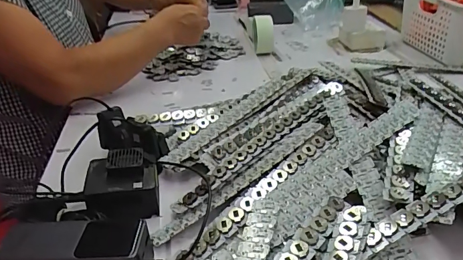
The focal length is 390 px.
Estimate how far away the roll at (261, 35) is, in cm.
88.7
